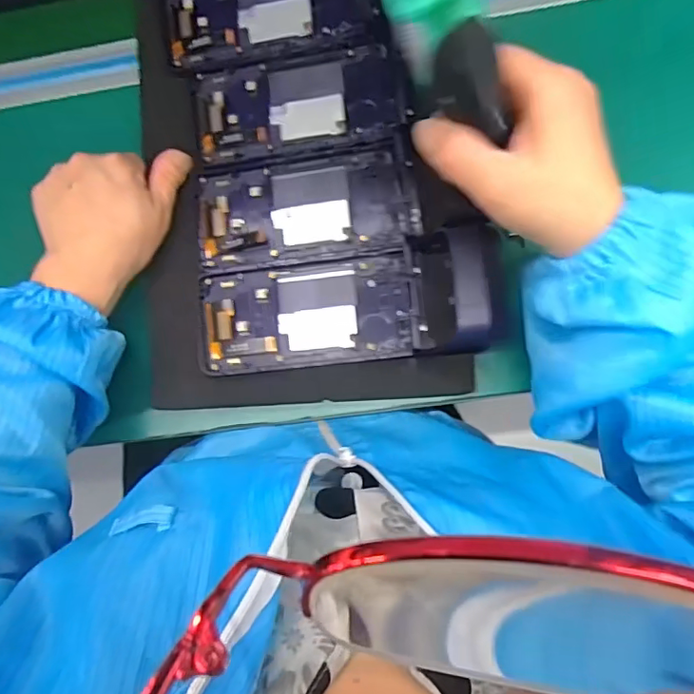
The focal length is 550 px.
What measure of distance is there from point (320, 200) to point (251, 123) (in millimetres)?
82

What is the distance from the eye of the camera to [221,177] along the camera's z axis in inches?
17.27

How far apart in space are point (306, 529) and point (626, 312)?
0.654ft

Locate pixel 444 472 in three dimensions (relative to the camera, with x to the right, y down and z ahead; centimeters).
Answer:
(6.0, 7.8, 33.7)

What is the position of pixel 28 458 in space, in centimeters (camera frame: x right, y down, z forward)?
(-20.6, 7.3, 34.1)

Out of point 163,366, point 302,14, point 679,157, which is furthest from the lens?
point 679,157

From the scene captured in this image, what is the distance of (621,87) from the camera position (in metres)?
0.88

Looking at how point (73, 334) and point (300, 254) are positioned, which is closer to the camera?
point (73, 334)

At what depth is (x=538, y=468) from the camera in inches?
14.32

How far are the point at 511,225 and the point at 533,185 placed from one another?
0.071 ft

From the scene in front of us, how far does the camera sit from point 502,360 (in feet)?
1.38

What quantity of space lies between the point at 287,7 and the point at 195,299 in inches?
9.44

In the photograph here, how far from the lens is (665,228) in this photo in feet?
0.97

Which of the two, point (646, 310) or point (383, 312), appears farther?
point (383, 312)

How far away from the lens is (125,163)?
0.41 m

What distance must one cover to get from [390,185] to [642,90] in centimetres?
65.1

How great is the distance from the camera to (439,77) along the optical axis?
10.99 inches

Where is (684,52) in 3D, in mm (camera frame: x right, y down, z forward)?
(470, -405, 841)

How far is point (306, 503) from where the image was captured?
29.8 cm

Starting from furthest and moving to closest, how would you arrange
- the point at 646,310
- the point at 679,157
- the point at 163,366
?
1. the point at 679,157
2. the point at 163,366
3. the point at 646,310

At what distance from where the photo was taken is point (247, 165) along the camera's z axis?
439 mm

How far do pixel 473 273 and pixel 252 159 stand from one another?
19.6 centimetres

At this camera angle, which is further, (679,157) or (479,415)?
(679,157)
